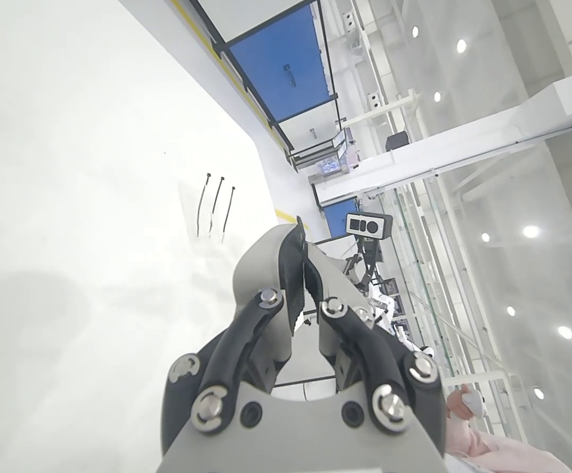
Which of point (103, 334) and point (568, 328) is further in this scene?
point (568, 328)

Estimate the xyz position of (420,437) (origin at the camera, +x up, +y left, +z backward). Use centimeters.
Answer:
(-4.9, -3.3, -5.4)

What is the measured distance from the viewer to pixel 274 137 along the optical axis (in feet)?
10.662

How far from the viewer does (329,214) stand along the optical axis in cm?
478.4

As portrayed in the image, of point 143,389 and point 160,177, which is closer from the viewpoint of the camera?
point 143,389

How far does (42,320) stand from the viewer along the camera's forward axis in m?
0.177

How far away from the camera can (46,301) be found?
0.182 meters

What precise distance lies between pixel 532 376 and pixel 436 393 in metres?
5.811

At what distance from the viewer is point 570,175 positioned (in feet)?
8.258

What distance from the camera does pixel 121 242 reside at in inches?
9.95

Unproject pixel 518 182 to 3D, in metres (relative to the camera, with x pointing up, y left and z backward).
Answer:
(0.791, -3.364, -3.212)

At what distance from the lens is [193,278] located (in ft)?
1.093

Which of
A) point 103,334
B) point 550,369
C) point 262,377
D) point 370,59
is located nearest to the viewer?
point 262,377

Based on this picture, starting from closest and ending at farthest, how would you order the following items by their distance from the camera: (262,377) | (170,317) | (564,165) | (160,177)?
(262,377) → (170,317) → (160,177) → (564,165)

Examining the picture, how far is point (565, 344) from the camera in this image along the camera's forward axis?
287.9 centimetres

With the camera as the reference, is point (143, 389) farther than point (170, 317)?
No

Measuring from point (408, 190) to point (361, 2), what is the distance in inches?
156.62

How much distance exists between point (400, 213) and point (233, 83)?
449.3 cm

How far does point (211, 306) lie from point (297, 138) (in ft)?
11.902

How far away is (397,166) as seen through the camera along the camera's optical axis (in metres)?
3.875

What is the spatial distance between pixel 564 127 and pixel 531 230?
4.794ft

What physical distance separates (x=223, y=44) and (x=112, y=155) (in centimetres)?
239.6

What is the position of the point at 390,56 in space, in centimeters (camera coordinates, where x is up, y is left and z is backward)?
(369.4, -215.2, -485.3)
